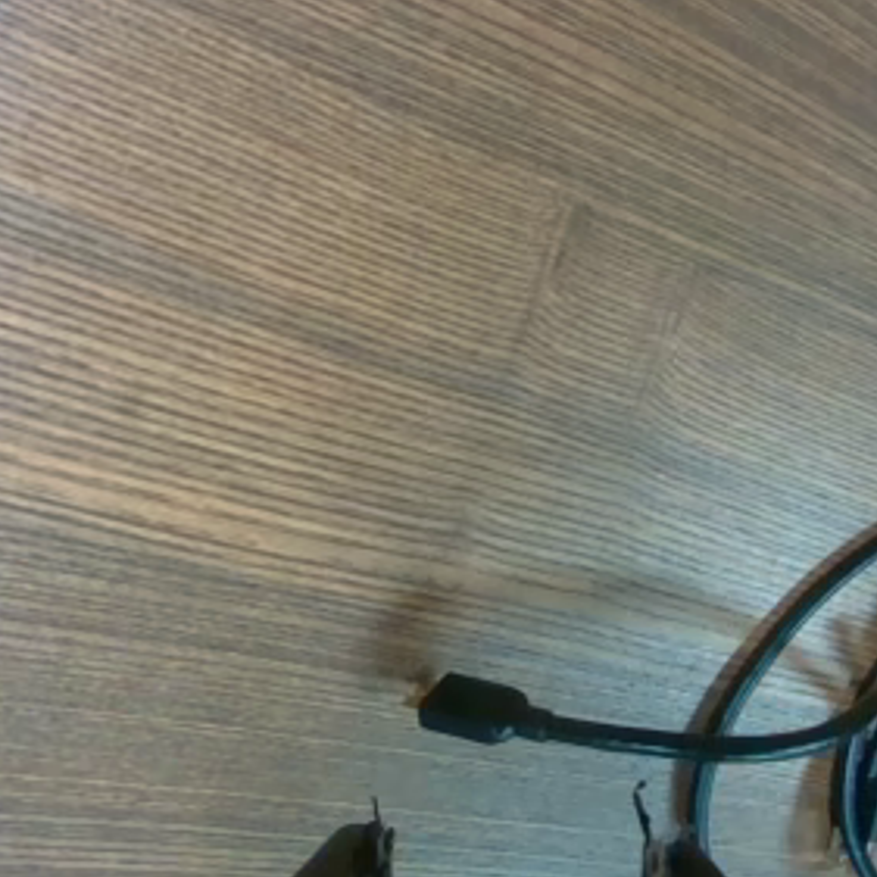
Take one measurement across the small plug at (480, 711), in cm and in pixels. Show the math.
Physical size ≈ 3.2 cm
Endpoints: (423, 697), (548, 728)
Size in pixels = sqrt((548 - 423)^2 + (728 - 697)^2) = 129 px
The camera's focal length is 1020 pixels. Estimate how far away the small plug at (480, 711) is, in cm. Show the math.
Depth = focal length * physical size / size in pixels = 1020 * 3.2 / 129 = 25.3 cm
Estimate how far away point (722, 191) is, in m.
0.248
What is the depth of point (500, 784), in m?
0.256
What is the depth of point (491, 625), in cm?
24.5
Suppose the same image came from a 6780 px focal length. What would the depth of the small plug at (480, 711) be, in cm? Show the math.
Depth = focal length * physical size / size in pixels = 6780 * 3.2 / 129 = 168.2 cm
